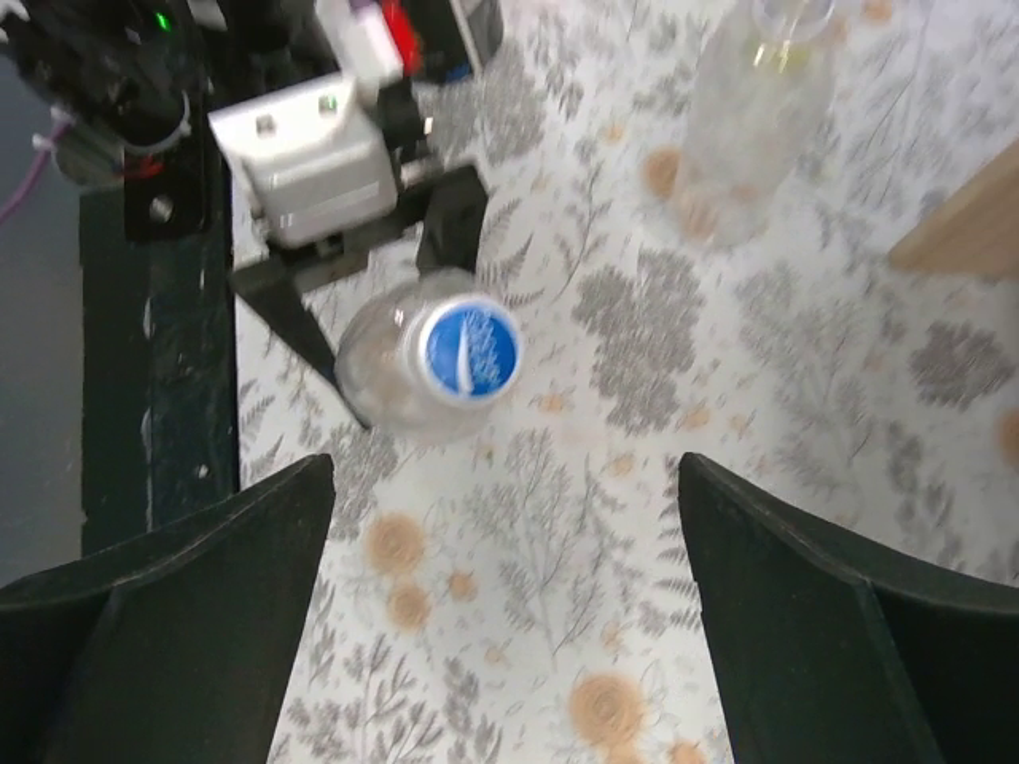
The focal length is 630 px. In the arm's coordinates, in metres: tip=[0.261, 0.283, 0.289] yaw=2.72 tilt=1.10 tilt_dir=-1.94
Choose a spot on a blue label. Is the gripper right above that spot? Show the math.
Blue label: pixel (472, 354)
Where the gripper would land: (556, 509)
Error right in the picture: about -0.009 m
Error up in the picture: about 0.031 m
Picture right, in the arm's axes = (cos(yaw), sin(yaw)) = (cos(2.72), sin(2.72)) = (-0.912, 0.409)
Picture up, in the arm's axes = (-sin(yaw), cos(yaw)) = (-0.409, -0.912)
Move = error right * picture right + error up * picture up = -0.009 * (-0.912, 0.409) + 0.031 * (-0.409, -0.912) = (-0.004, -0.032) m
Target = tip + move = (0.261, 0.283) + (-0.004, -0.032) = (0.257, 0.251) m
Length of the move = sqrt((-0.004)^2 + (-0.032)^2) = 0.032 m
Lined up (within 0.02 m)? 0.032 >= 0.02, so no
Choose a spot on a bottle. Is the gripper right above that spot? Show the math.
Bottle: pixel (761, 94)
Where the gripper would land: (556, 509)
Error right in the picture: about 0.103 m
Error up in the picture: about 0.178 m
Picture right, in the arm's axes = (cos(yaw), sin(yaw)) = (cos(2.72), sin(2.72)) = (-0.912, 0.409)
Picture up, in the arm's axes = (-sin(yaw), cos(yaw)) = (-0.409, -0.912)
Move = error right * picture right + error up * picture up = 0.103 * (-0.912, 0.409) + 0.178 * (-0.409, -0.912) = (-0.167, -0.120) m
Target = tip + move = (0.261, 0.283) + (-0.167, -0.120) = (0.094, 0.163) m
Length of the move = sqrt((-0.167)^2 + (-0.120)^2) = 0.206 m
Lined up (within 0.02 m)? 0.206 >= 0.02, so no
